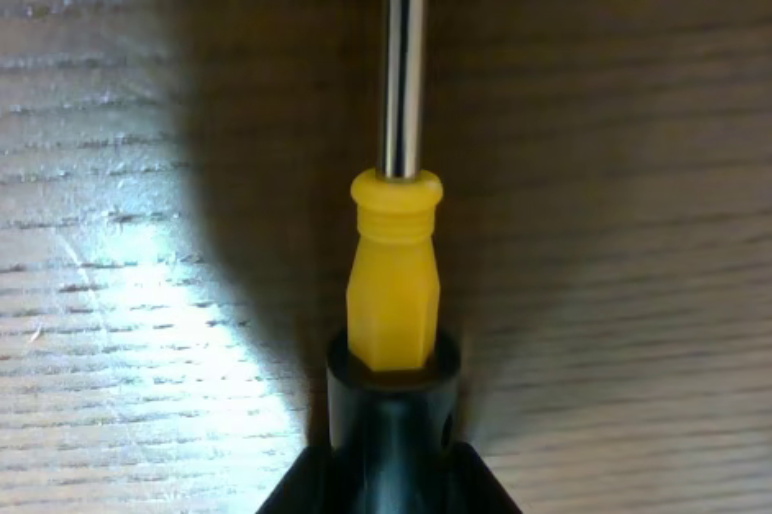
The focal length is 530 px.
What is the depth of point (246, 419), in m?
0.090
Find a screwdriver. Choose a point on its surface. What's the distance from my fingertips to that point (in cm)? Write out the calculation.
Where the fingertips would meet: pixel (382, 487), depth ≈ 9.5 cm
Screwdriver: pixel (397, 190), depth ≈ 6.3 cm
Forward = object depth − fingertip depth = 6.3 − 9.5 = -3.2 cm
Right of the fingertips ≈ 0.2 cm
Down from the fingertips ≈ -4.7 cm
Straight-line distance = √(forward² + right² + down²) = √((-3.2)² + 0.2² + (-4.7)²) = 5.7 cm
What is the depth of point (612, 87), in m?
0.063
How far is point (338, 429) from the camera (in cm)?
7.7
